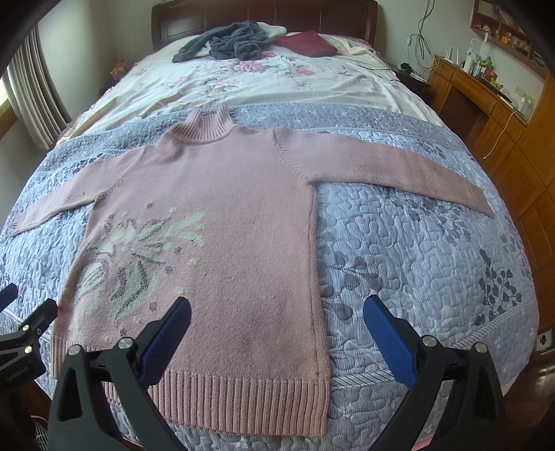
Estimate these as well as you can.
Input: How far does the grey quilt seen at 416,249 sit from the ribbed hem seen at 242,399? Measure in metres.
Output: 0.324 meters
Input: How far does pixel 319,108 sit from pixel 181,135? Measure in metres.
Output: 0.376 meters
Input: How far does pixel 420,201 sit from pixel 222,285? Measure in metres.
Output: 0.374 meters
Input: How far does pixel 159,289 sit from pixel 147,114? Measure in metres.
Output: 0.615 meters
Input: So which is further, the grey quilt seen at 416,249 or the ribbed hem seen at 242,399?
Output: the grey quilt
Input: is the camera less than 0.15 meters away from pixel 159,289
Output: no
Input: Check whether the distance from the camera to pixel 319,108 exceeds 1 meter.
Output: no
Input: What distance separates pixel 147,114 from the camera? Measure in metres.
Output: 0.525 meters
